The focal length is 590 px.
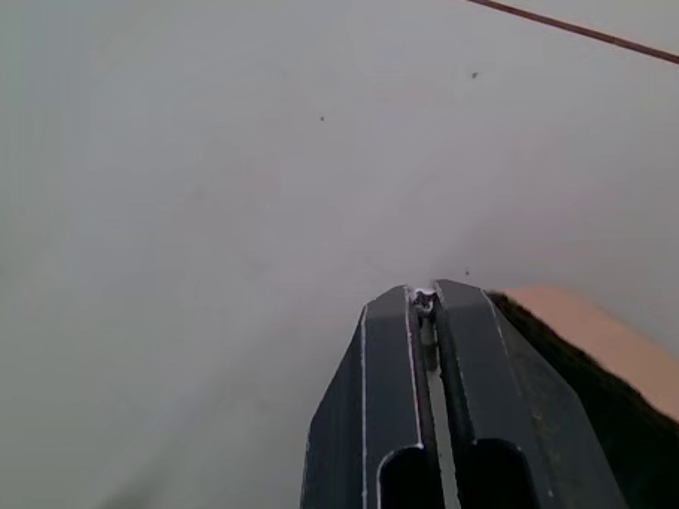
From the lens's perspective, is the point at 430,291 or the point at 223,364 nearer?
the point at 430,291

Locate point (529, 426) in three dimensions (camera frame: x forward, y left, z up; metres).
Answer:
(0.062, -0.021, -0.019)

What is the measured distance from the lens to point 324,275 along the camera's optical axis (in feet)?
0.466

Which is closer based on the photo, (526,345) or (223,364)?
(526,345)

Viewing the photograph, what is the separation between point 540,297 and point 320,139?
8.7 cm

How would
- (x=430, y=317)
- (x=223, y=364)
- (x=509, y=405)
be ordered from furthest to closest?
(x=223, y=364) → (x=430, y=317) → (x=509, y=405)

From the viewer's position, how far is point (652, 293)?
0.362 feet

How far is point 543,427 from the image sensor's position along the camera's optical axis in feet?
0.203

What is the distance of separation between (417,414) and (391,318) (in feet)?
0.063

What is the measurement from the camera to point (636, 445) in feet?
0.282

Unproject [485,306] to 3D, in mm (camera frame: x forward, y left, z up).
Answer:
(82, -21, -8)

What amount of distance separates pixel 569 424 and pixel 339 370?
0.097 ft

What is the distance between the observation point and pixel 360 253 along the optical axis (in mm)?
141

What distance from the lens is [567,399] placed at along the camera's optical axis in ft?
0.217

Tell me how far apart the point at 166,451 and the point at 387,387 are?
83 mm

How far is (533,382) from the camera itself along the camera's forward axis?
0.222 feet

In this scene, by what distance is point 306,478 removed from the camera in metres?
0.066

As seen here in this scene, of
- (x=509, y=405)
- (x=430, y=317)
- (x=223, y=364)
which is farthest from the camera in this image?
(x=223, y=364)

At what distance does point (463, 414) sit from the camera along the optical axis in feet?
0.213

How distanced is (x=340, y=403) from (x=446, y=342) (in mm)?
17

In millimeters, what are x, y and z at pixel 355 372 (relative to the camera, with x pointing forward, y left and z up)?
(74, -2, -15)
